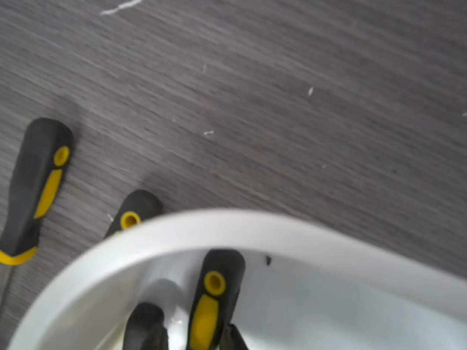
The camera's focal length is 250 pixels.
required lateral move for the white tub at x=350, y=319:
right
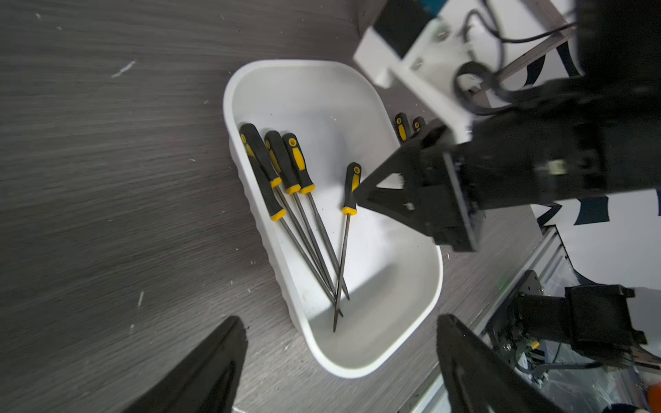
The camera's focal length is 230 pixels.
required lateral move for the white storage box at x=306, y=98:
left
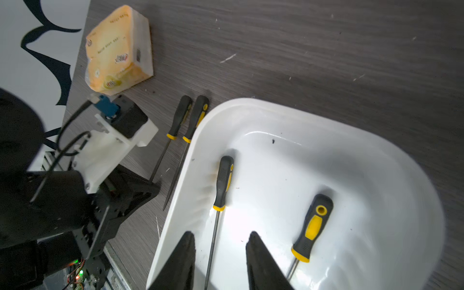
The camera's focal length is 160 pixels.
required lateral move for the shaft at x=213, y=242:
left
